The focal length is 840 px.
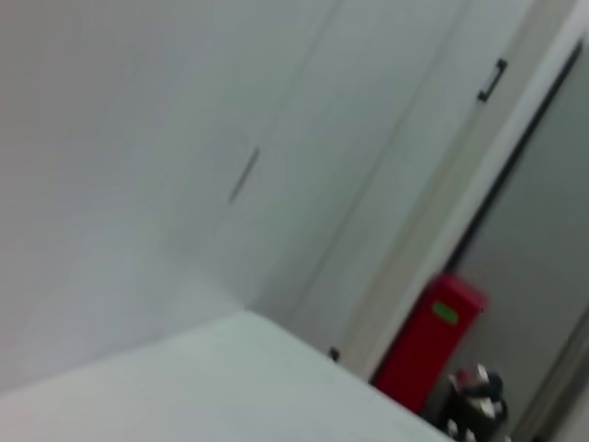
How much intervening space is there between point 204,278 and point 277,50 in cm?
17.8

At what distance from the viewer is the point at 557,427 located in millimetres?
2083

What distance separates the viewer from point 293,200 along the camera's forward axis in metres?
0.67

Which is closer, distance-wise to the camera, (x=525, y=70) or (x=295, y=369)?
(x=295, y=369)

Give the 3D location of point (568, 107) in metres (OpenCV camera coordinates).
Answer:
(0.609, -0.252, 1.890)

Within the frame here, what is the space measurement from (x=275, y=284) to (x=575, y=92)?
134.7 cm

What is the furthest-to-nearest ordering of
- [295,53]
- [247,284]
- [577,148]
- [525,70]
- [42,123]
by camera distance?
[577,148]
[525,70]
[247,284]
[295,53]
[42,123]

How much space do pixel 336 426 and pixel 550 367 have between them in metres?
1.46

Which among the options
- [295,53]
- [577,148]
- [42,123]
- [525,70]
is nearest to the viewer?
[42,123]

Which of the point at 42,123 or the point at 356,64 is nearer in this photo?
the point at 42,123

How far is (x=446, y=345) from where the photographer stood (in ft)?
5.95

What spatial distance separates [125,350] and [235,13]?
248 millimetres

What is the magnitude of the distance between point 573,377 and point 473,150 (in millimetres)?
1044

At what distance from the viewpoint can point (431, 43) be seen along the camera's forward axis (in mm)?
781

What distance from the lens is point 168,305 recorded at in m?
0.56

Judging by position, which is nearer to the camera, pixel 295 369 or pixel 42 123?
pixel 42 123

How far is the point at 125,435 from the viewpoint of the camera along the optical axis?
47.8cm

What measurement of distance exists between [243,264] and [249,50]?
0.22 m

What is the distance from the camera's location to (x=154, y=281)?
518 millimetres

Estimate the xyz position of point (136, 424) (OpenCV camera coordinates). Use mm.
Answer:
(-91, 118, 495)

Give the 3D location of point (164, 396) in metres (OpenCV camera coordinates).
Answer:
(-0.084, 0.113, 0.548)

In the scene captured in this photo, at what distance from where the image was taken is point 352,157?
0.75 meters

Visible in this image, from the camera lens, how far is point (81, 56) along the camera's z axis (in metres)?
0.33
